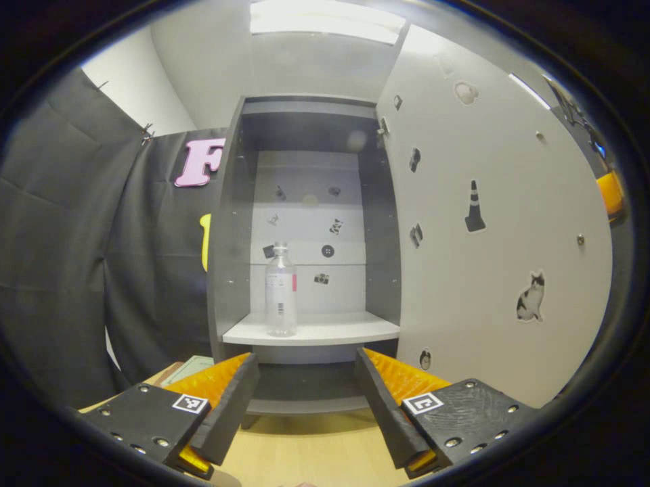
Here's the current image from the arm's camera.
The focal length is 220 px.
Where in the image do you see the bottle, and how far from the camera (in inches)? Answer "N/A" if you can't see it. 280,291, 14.6 in
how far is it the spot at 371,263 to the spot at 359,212 8.1 in
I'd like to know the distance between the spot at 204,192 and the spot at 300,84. 68.3 in
